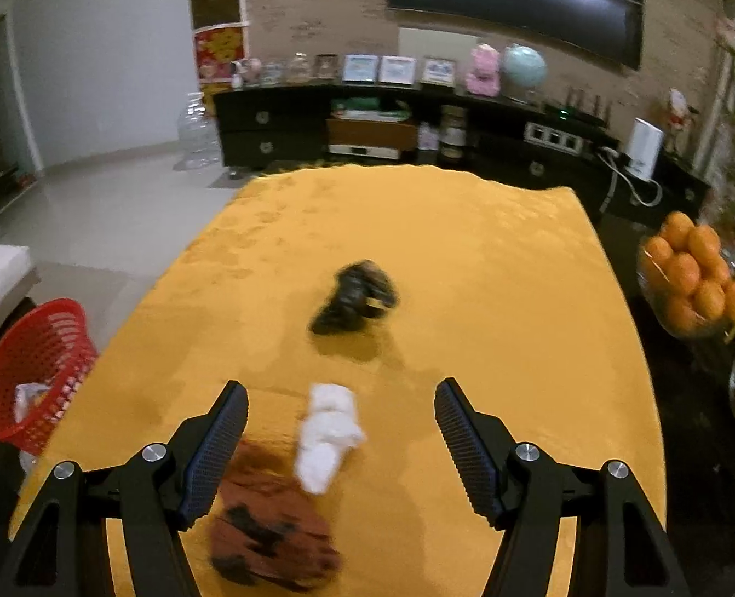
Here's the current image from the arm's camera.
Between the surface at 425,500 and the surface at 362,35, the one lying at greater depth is the surface at 362,35.
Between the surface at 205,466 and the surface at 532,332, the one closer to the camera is the surface at 205,466.
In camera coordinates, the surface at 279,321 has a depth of 299 mm.
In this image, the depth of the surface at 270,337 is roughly 286 mm.
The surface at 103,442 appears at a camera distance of 191 mm.
